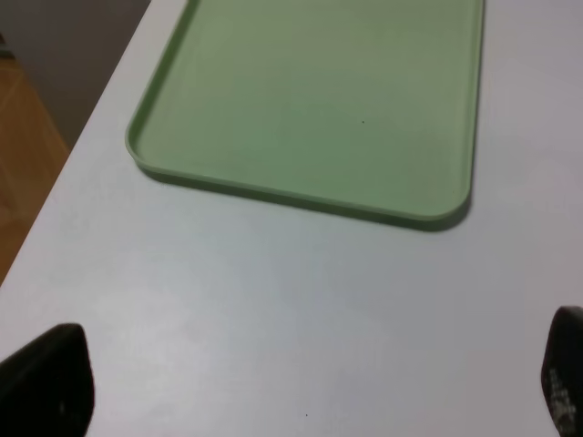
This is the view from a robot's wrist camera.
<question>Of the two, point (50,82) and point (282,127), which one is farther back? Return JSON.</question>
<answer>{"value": "point (50,82)"}</answer>
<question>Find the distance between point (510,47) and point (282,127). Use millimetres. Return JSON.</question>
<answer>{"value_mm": 218}</answer>
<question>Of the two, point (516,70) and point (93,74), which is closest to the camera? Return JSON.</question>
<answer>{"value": "point (516,70)"}</answer>
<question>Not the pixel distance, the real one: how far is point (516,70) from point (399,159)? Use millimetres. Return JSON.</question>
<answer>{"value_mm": 143}</answer>
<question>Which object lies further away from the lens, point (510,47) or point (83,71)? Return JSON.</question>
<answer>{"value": "point (83,71)"}</answer>
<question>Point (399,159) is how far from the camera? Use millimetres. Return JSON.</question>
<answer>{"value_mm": 426}</answer>
